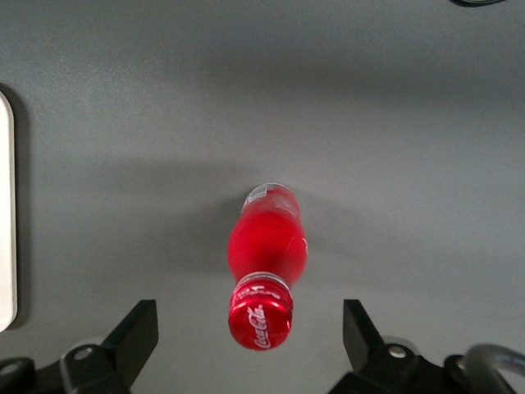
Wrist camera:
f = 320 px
Sideways, where's the bottle compared to the fingertips? -> Right: 1.0 centimeters.
From the tips of the fingers, how far forward along the approach axis is the bottle? -> 1.1 centimeters.
How much higher or lower than the tool line is the bottle, as seen by the wrist camera? -> Up: 2.7 centimeters.
